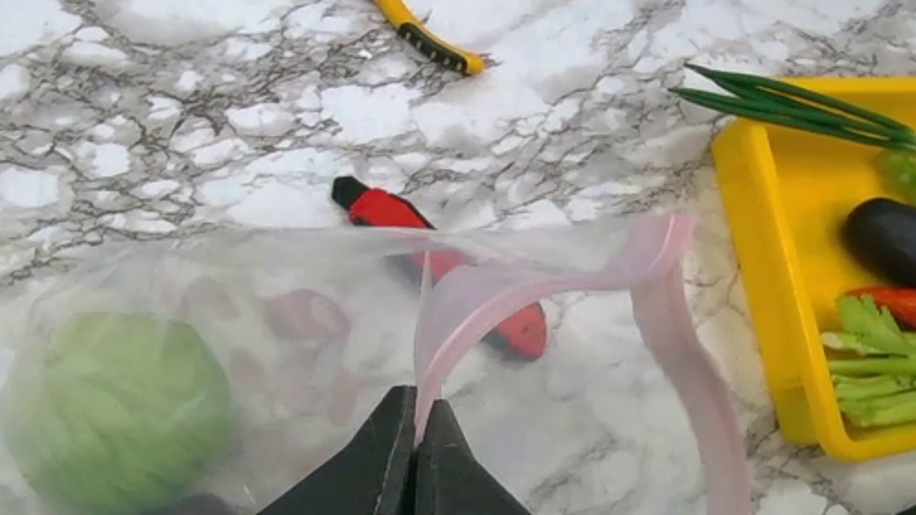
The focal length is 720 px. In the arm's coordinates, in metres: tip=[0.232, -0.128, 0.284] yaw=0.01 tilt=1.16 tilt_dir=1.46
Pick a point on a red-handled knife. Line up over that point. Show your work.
Red-handled knife: pixel (374, 206)
Where the gripper would land: (314, 485)
Offset right in the image ~ 0.028 m
Offset up in the image ~ 0.161 m
Image right, in the arm's axes = (cos(yaw), sin(yaw)) = (cos(0.01), sin(0.01)) = (1.000, 0.010)
Image up, in the arm's axes = (-sin(yaw), cos(yaw)) = (-0.010, 1.000)
Move = offset right * image right + offset up * image up = 0.028 * (1.000, 0.010) + 0.161 * (-0.010, 1.000) = (0.026, 0.161) m
New position = tip + move = (0.232, -0.128) + (0.026, 0.161) = (0.258, 0.033) m
Length of the move = sqrt(0.026**2 + 0.161**2) = 0.163 m
Lined up already (within 0.02 m)? 0.163 >= 0.02, so no
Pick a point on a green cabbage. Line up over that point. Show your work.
Green cabbage: pixel (120, 418)
Where the gripper would land: (314, 485)
Offset right in the image ~ -0.090 m
Offset up in the image ~ 0.024 m
Image right, in the arm's axes = (cos(yaw), sin(yaw)) = (cos(0.01), sin(0.01)) = (1.000, 0.010)
Image up, in the arm's axes = (-sin(yaw), cos(yaw)) = (-0.010, 1.000)
Move = offset right * image right + offset up * image up = -0.090 * (1.000, 0.010) + 0.024 * (-0.010, 1.000) = (-0.090, 0.023) m
New position = tip + move = (0.232, -0.128) + (-0.090, 0.023) = (0.142, -0.105) m
Length of the move = sqrt((-0.090)**2 + 0.023**2) = 0.093 m
Lined up already (within 0.02 m)? 0.093 >= 0.02, so no
